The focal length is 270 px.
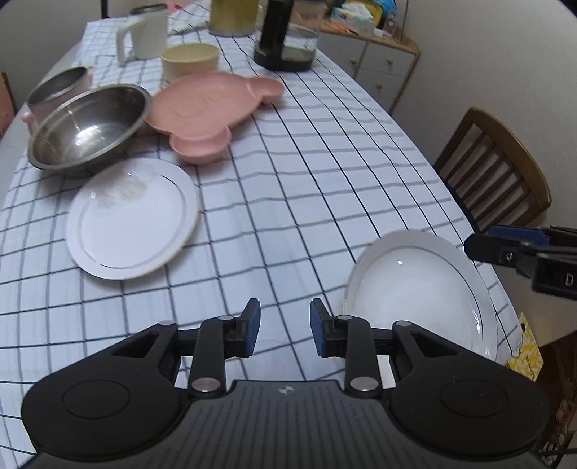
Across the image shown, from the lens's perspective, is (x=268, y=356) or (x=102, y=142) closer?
(x=268, y=356)

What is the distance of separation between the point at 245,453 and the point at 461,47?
3.984 ft

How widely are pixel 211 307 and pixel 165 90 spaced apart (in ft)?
1.090

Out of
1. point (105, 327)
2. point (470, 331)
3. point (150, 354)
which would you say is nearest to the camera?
point (150, 354)

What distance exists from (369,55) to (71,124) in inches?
39.72

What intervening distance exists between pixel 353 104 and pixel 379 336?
0.475 metres

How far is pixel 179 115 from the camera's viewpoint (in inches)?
13.59

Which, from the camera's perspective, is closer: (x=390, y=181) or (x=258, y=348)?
(x=258, y=348)

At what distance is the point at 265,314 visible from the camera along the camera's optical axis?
23.0 cm

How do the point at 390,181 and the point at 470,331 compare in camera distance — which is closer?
the point at 470,331

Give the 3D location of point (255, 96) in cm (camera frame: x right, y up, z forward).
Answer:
(-4.7, 22.4, 37.9)

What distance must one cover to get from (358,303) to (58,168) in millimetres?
335

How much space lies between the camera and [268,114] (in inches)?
15.12

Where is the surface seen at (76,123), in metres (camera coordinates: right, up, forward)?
(-0.313, 0.174, 0.284)

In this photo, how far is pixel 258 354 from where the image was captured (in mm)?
210

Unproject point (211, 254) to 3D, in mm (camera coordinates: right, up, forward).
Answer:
(-71, -13, 250)

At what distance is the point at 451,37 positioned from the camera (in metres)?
0.685

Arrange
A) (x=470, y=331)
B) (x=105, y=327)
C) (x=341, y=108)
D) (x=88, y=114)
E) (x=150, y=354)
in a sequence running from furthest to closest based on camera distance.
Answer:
(x=341, y=108), (x=88, y=114), (x=470, y=331), (x=105, y=327), (x=150, y=354)

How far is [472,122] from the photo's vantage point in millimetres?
715

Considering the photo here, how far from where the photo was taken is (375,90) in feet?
3.301

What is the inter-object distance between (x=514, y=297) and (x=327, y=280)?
0.979 m

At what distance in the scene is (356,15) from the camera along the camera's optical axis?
2.302 feet

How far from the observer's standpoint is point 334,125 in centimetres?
40.1
